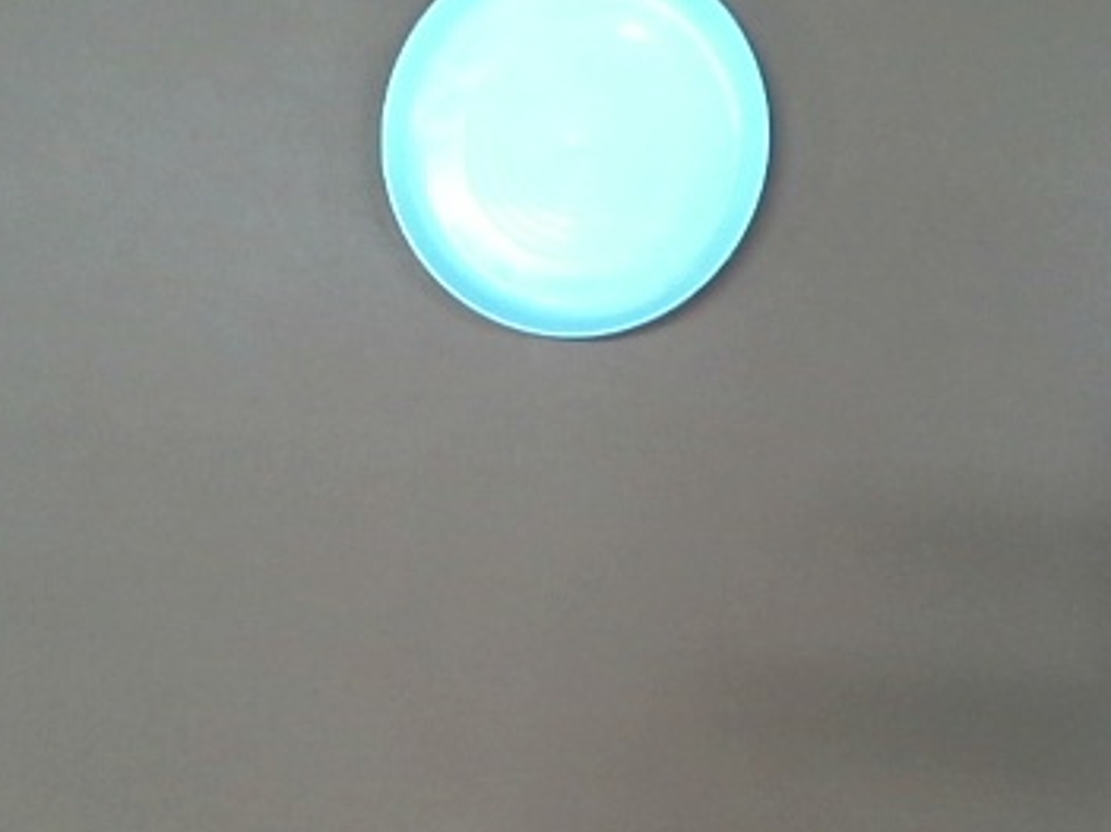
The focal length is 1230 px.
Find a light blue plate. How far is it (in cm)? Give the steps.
Position in the image: (577, 112)
Edge pixels: (384, 137), (767, 137)
Size in the image = 767 - 384 = 383 px
Real size ~ 18.4 cm
Distance = focal length * real size / size in the image = 1230 * 18.4 / 383 = 59.1 cm
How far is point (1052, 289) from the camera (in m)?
0.590
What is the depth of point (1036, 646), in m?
0.616
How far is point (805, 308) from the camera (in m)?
0.601
